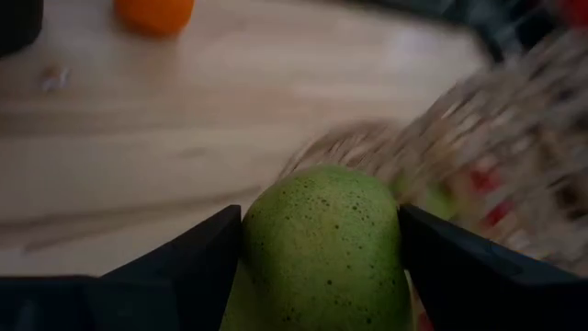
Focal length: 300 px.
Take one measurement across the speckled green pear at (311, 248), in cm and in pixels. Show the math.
Actual span ~ 4.9 cm
Edges: (243, 248), (399, 248)
Apparent span = 399 - 243 = 156 px
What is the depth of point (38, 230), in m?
0.17
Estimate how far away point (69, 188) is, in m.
0.19
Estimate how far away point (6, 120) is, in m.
0.18
